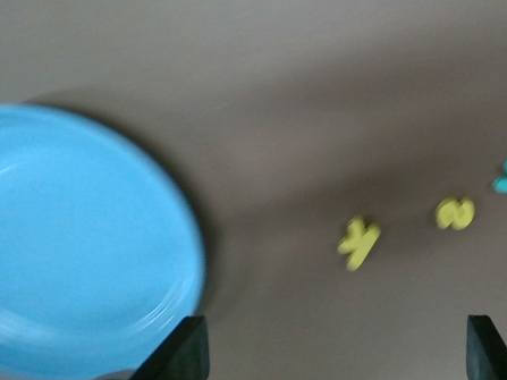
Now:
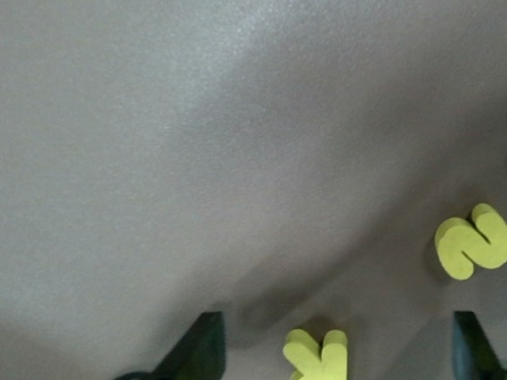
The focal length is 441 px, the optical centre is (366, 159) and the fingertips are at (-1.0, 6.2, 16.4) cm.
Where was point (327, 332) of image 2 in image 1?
[372, 222]
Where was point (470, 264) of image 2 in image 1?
[448, 223]
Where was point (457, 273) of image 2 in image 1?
[441, 225]
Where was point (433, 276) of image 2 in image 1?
[429, 221]
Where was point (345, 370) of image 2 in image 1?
[371, 245]
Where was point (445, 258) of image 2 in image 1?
[439, 216]
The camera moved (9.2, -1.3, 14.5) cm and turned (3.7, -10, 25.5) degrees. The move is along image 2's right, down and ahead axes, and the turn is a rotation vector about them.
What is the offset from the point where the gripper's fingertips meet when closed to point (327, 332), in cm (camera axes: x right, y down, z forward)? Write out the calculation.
Match in image 1: (372, 222)
Lens distortion: small
Without the rotation = (372, 222) rotated by (-3.7, 10, -25.5) degrees = (482, 226)
Disparity in x = 482 - 327 = 155 px
Pixels from centre = 482 - 366 = 116 px
Depth = (focal length × move right - pixels from centre × move ahead) / disparity = (441 × 9.2 - 116 × 14.5) / 155 = (4057.2 - 1682) / 155 = 2375.2 / 155 = 15.3 cm
Right of the camera = (x - centre x) × depth / focal length = (327 - 366) × 15.3 / 441 = -1.4 cm
Down from the camera = (y - centre y) × depth / focal length = (332 - 159) × 15.3 / 441 = 6.0 cm
Offset = (right, down, depth) - fingertips = (-1.4, 6.0, 15.3) - (-1.0, 6.2, 16.4) = (-0.4, -0.2, -1.1) cm
Between the fingers? yes
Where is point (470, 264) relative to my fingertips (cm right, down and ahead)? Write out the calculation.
Match in image 1: (448, 223)
Lens distortion: small
Without the rotation = (448, 223) rotated by (-3.7, 10, -25.5) degrees = (558, 194)
Disparity in x = 558 - 470 = 88 px
Pixels from centre = 558 - 366 = 192 px
Depth = (focal length × move right - pixels from centre × move ahead) / disparity = (441 × 9.2 - 192 × 14.5) / 88 = (4057.2 - 2784) / 88 = 1273.2 / 88 = 14.5 cm
Right of the camera = (x - centre x) × depth / focal length = (470 - 366) × 14.5 / 441 = 3.4 cm
Down from the camera = (y - centre y) × depth / focal length = (264 - 159) × 14.5 / 441 = 3.5 cm
Offset = (right, down, depth) - fingertips = (3.4, 3.5, 14.5) - (-1.0, 6.2, 16.4) = (4.4, -2.7, -1.9) cm
Between the fingers? no
